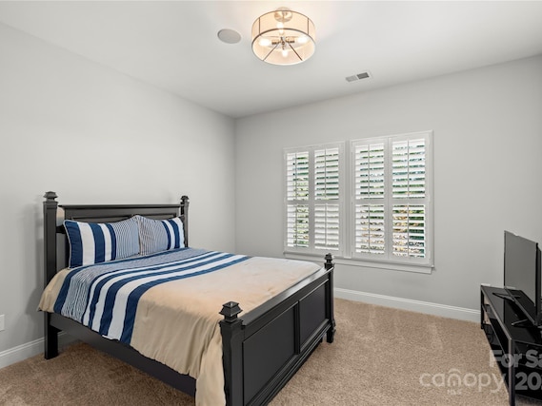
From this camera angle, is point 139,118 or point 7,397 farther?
point 139,118

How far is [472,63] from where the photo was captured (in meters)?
2.84

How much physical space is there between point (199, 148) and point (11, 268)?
2.39 metres

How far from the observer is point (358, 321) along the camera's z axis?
3.03 metres

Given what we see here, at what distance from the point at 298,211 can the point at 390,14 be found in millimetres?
2539

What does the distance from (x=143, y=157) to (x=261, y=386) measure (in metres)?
2.73

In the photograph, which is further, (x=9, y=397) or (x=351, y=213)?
(x=351, y=213)

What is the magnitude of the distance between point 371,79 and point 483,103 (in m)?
1.15

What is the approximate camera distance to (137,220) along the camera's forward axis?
9.94 feet

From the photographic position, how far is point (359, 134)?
3.62m

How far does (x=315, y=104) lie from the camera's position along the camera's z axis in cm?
397

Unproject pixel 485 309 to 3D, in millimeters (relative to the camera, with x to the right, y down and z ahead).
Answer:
(1971, 980, 2607)

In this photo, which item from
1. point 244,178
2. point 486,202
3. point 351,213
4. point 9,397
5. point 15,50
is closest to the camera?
point 9,397

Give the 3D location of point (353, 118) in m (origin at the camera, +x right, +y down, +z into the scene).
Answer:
(1.06, -1.08, 3.67)

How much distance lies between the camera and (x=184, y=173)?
391cm

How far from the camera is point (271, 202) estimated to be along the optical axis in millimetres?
4371

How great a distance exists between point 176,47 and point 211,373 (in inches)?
103

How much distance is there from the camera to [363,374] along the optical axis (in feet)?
7.01

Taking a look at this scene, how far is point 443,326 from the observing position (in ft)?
9.41

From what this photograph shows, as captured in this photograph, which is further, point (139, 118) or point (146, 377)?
point (139, 118)

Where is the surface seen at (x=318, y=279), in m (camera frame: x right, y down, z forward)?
(0.40, 0.64, 2.44)

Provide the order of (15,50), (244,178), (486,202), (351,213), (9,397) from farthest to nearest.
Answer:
1. (244,178)
2. (351,213)
3. (486,202)
4. (15,50)
5. (9,397)

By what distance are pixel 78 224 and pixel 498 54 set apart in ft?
13.4
